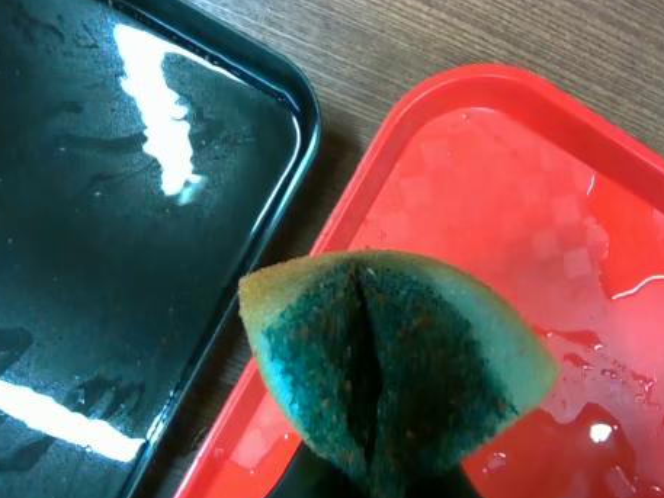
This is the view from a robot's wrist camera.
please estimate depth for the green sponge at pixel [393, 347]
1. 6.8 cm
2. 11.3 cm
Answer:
1. 6.8 cm
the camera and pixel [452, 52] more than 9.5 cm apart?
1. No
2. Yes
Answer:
2. Yes
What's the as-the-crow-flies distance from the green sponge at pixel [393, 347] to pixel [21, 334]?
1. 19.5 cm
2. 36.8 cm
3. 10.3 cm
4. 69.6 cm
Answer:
1. 19.5 cm
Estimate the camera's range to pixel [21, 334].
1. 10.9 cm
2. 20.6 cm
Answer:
2. 20.6 cm
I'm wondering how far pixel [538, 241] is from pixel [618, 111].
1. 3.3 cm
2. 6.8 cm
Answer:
2. 6.8 cm
